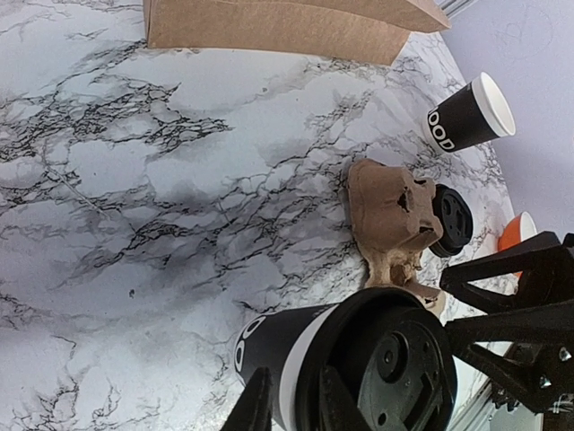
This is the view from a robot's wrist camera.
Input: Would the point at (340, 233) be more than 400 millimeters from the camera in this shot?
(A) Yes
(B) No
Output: B
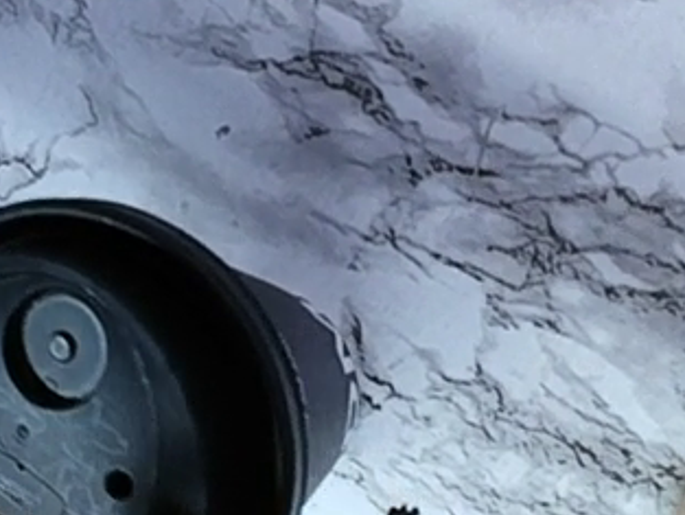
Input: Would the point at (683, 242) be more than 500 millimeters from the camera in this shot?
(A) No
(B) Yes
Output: A
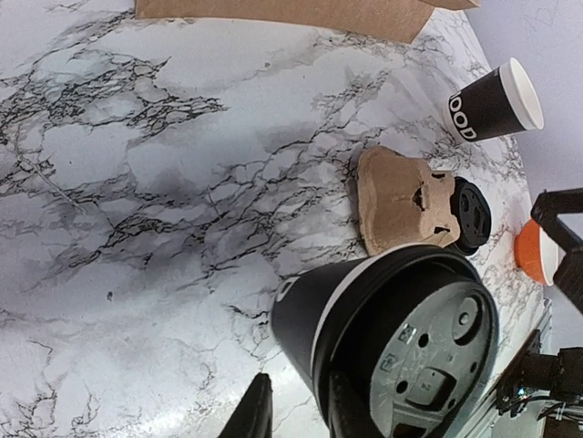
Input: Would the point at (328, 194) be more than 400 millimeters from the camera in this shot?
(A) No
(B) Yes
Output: A
